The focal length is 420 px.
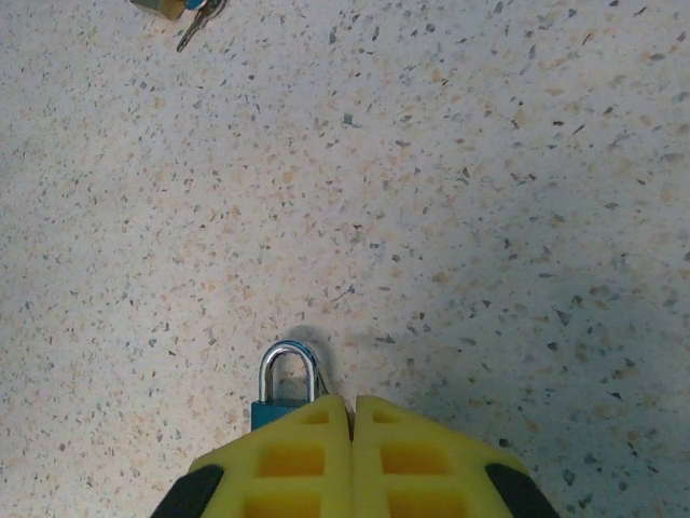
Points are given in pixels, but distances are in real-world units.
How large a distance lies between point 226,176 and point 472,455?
125 millimetres

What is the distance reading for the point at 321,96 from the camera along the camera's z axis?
13.8 centimetres

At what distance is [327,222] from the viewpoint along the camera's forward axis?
131 mm

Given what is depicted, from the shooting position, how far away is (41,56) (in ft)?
0.777

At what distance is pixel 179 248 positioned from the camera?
0.161 meters

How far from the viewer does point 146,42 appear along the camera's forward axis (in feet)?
0.625

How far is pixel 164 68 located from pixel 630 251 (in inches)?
7.31

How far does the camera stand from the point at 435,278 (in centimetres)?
11.2

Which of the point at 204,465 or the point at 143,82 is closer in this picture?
the point at 204,465

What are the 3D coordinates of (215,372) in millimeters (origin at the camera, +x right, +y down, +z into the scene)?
(-45, 38, 144)

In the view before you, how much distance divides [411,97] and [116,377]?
15.3cm

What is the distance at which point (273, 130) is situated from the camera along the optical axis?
0.480 ft

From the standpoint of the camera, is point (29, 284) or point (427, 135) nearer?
point (427, 135)

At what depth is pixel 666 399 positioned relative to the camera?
0.281 ft

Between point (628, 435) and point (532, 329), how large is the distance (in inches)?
1.11

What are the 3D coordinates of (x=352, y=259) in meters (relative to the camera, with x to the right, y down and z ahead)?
(0.002, -0.001, 0.125)

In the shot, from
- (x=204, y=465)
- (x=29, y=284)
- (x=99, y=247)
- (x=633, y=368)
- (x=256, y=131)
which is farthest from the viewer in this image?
(x=29, y=284)

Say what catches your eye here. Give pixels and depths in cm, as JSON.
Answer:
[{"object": "blue padlock", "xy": [272, 409], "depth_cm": 11.9}]
